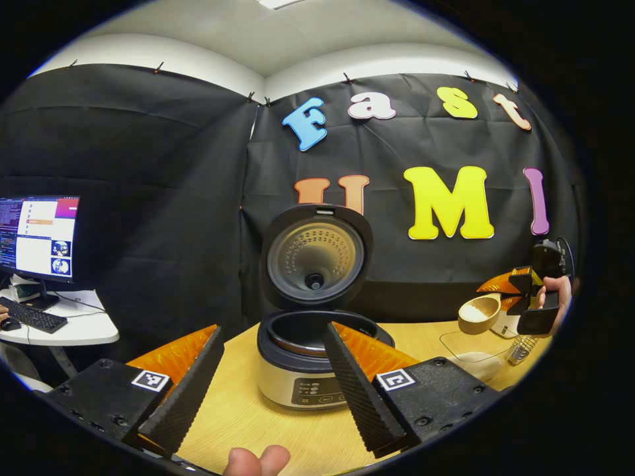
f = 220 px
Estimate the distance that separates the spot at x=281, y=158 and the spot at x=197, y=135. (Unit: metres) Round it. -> 0.43
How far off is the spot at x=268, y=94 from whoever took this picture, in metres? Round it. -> 1.04
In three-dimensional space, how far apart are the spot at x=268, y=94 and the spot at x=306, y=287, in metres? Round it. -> 1.35
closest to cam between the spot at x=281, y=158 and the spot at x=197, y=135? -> spot at x=197, y=135
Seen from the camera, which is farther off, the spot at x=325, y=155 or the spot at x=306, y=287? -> spot at x=325, y=155
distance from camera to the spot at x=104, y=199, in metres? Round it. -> 0.44
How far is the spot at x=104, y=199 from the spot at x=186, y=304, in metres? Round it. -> 0.60
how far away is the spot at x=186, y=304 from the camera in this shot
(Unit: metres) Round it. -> 0.72
